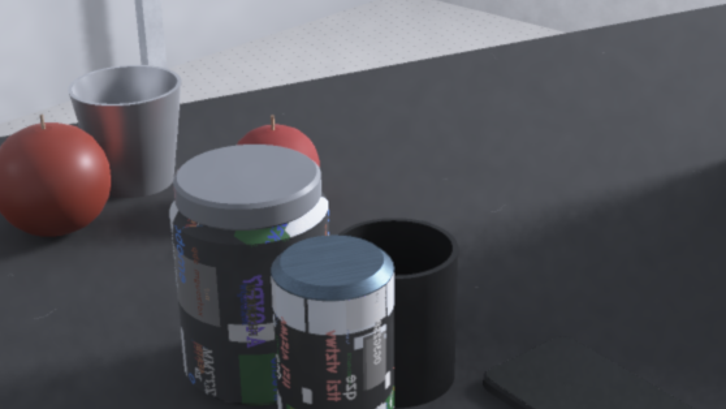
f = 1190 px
<question>Need depth of the cup at [132, 126] from the camera.</question>
<answer>approximately 843 mm</answer>
<question>Which is the more faraway one, the can at [335, 380] or the jar at [234, 259]?</question>
<answer>the jar</answer>
<question>Work out how far the surface at [420, 341] is from the camera's viewpoint.</question>
<answer>approximately 626 mm</answer>
